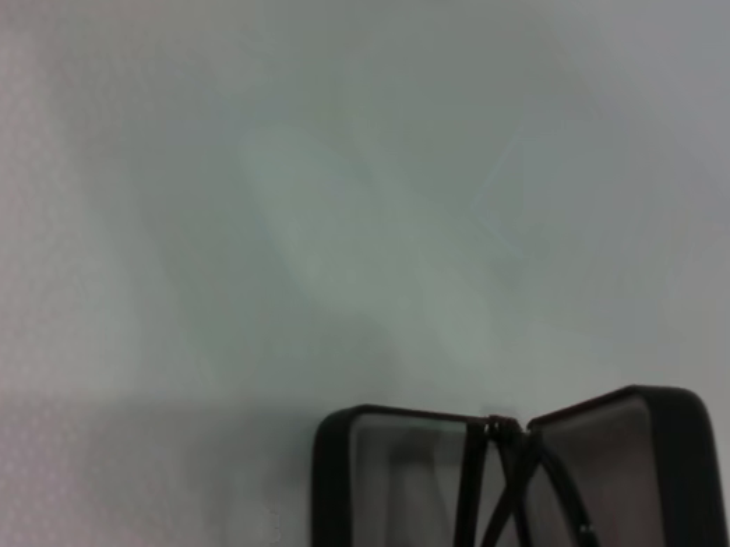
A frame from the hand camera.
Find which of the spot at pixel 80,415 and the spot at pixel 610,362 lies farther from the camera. The spot at pixel 610,362
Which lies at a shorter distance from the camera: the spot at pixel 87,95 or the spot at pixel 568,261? The spot at pixel 87,95
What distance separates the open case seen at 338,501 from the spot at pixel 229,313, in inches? ~2.1 inches
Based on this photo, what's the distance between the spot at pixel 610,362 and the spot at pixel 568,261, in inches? ~1.5 inches
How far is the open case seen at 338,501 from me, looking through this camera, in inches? ~7.7 inches
